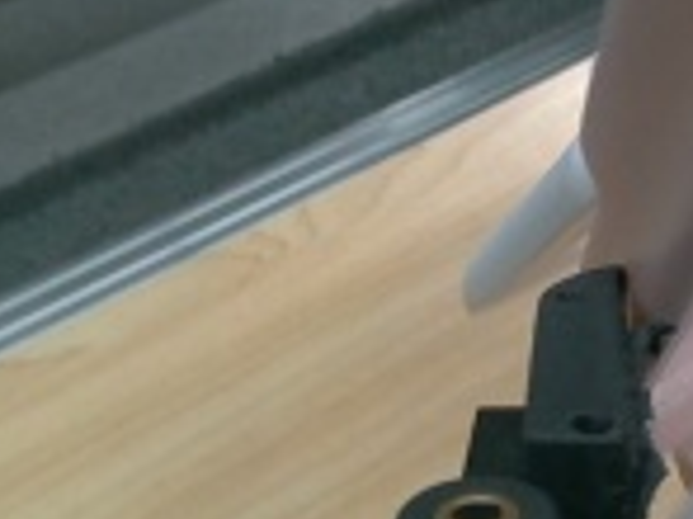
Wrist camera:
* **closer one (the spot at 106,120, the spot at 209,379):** the spot at 209,379
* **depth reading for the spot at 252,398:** 37.2 centimeters
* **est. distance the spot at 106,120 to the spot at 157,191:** 17.9 centimeters
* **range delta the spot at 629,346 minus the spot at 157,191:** -130.1 centimeters
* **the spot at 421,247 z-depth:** 40.3 centimeters
